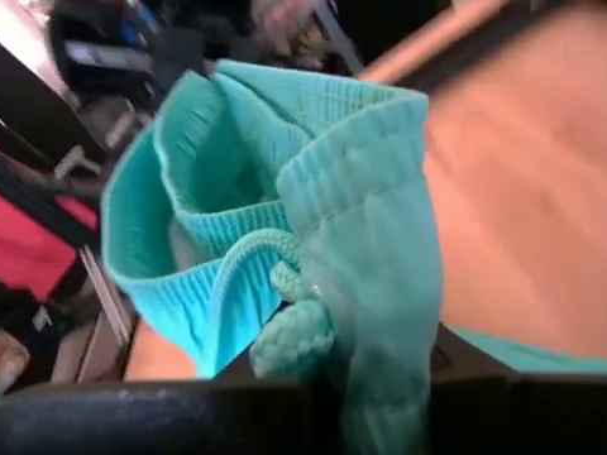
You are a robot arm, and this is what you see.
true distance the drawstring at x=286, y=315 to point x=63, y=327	82.2 cm
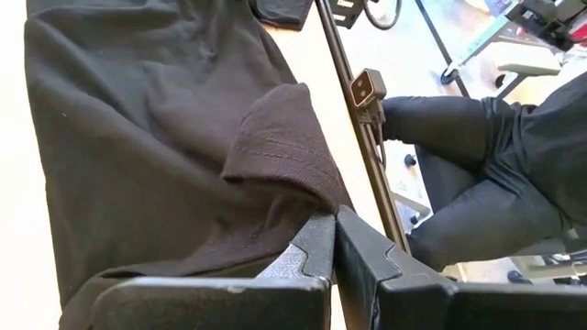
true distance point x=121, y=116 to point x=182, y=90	7.7 cm
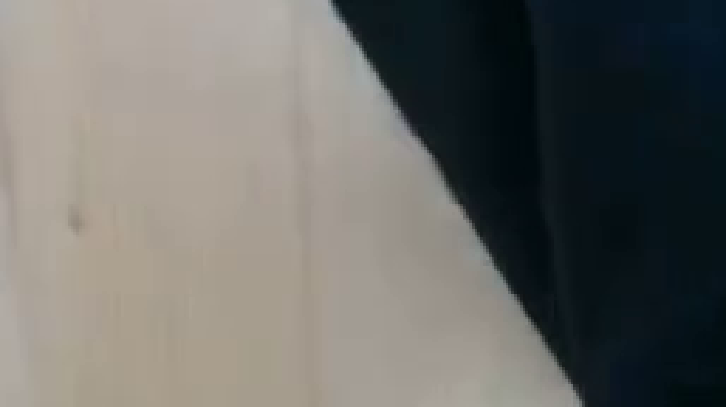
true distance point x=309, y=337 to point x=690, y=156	6.2 cm
